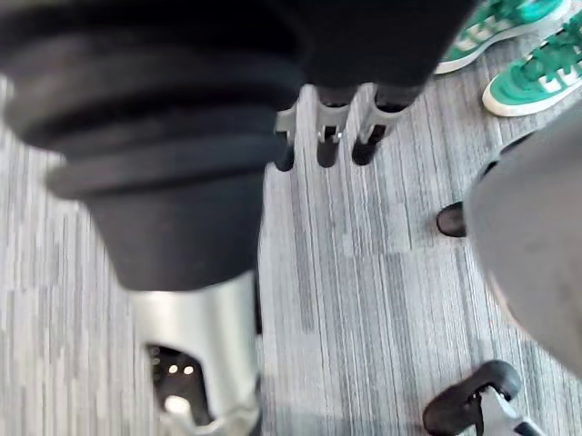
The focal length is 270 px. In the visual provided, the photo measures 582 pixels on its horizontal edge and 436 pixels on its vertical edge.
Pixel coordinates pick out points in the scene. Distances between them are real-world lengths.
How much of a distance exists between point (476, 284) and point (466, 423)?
0.24m

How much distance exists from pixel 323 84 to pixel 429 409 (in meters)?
0.61

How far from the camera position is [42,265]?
929mm

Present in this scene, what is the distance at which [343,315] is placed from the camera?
0.56m

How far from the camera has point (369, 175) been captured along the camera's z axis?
1.881 feet

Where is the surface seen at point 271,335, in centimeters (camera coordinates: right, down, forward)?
(-2.6, 24.0, 61.2)

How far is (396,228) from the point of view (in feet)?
1.79

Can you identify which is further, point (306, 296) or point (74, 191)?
point (306, 296)

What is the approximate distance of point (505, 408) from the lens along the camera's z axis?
420 mm

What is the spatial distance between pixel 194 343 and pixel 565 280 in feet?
0.69

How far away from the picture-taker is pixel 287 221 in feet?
2.05

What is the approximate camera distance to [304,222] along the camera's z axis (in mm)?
611

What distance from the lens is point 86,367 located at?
80.9 centimetres

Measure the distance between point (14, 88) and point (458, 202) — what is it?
59.3 centimetres

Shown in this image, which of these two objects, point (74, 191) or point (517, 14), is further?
point (517, 14)

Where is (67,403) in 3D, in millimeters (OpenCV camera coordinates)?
(-658, 538, 826)

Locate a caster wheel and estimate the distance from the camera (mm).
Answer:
(473,410), 448 mm

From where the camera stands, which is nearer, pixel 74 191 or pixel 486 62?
pixel 74 191
